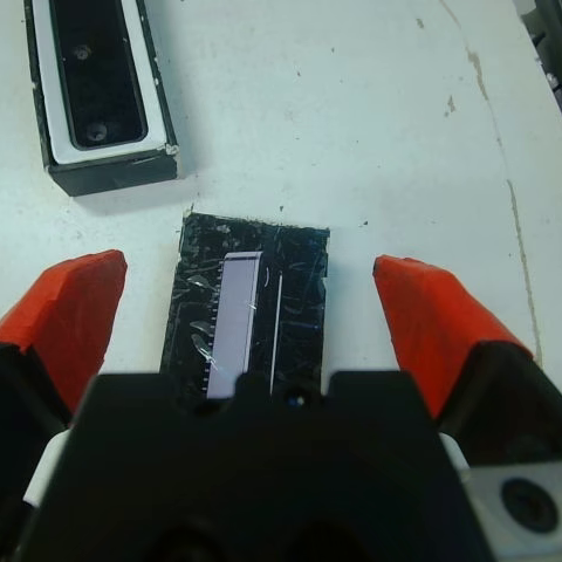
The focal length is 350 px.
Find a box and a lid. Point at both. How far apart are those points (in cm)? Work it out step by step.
Box: at (50, 112), depth ≈ 13.7 cm
Lid: at (290, 274), depth ≈ 12.7 cm
Offset in the image plane ≈ 11.3 cm
Depth offset = 13.7 - 12.7 = 1.0 cm
Straight-line distance = √(offset in the image plane² + depth offset²) = √(11.3² + 1.0²) = 11.3 cm
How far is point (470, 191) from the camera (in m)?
0.168
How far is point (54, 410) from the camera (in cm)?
8.1
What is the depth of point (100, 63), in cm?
14.4
